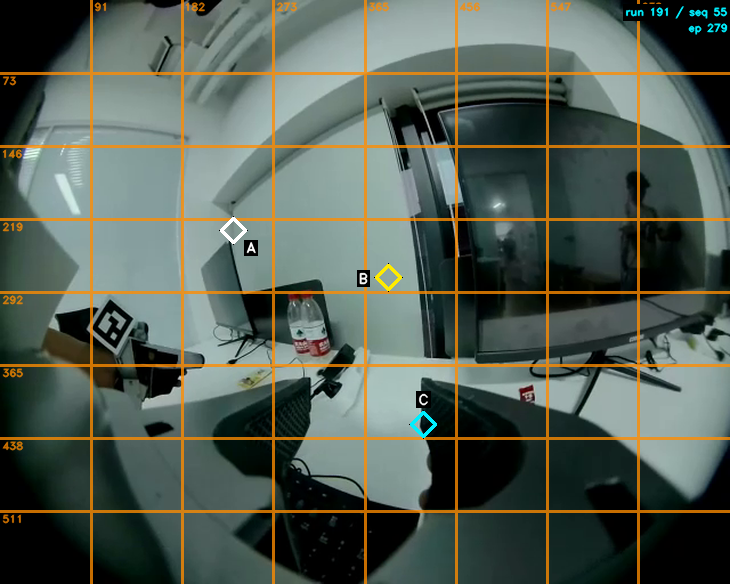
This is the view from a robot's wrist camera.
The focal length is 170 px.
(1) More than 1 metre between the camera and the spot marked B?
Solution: nope
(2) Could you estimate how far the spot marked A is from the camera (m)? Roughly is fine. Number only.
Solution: 1.07
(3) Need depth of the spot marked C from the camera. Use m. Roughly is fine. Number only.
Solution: 0.08
